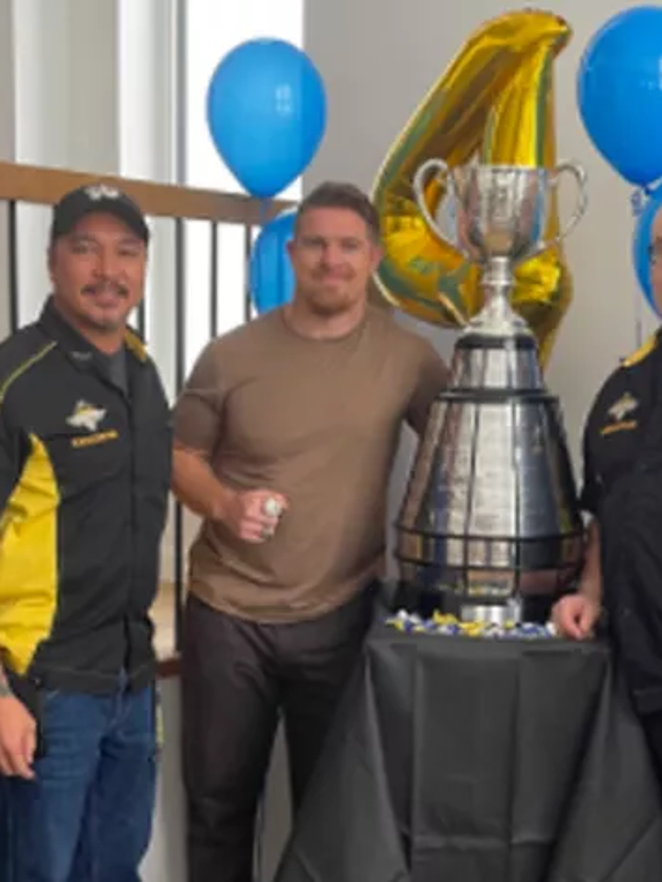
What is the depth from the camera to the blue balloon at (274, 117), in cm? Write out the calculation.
Edges: (266, 38), (266, 198)
Physical size parallel to the image plane ≈ 28.4 cm
Size in pixels = 198 - 38 = 160 px
Focal length ≈ 1400 px
Depth = focal length · physical size / size in pixels = 1400 · 28.4 / 160 = 248.5 cm
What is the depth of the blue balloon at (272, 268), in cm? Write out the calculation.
Edges: (274, 217), (272, 310)
Physical size parallel to the image plane ≈ 16.7 cm
Size in pixels = √((274 - 272)² + (310 - 217)²) = 93 px
Depth = focal length · physical size / size in pixels = 1400 · 16.7 / 93 = 251.4 cm
